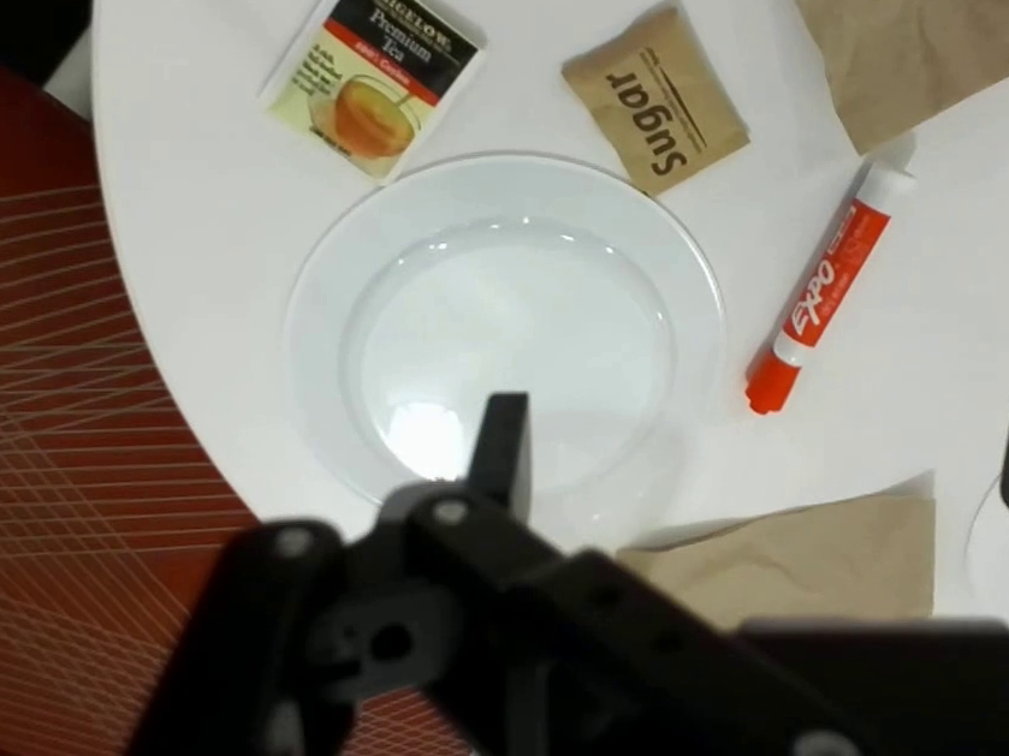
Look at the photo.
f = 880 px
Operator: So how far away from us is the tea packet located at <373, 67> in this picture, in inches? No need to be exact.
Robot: about 12 inches
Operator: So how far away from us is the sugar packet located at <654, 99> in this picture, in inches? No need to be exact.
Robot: about 13 inches
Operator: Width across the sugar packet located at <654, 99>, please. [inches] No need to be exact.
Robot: about 2 inches
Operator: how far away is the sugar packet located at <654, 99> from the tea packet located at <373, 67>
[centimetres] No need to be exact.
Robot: about 10 centimetres
